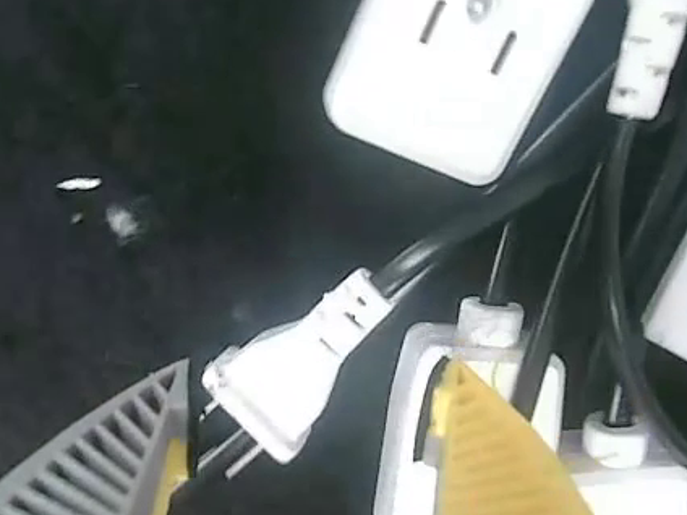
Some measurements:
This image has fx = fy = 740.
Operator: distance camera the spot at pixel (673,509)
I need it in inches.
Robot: About 5.4in
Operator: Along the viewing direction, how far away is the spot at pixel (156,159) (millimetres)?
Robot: About 126mm
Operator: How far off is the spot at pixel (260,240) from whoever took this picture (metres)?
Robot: About 0.133m
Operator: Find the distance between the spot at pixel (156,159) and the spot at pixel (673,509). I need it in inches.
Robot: About 4.4in
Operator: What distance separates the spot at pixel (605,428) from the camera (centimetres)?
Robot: About 14.0cm
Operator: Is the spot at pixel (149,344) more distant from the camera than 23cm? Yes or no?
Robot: No
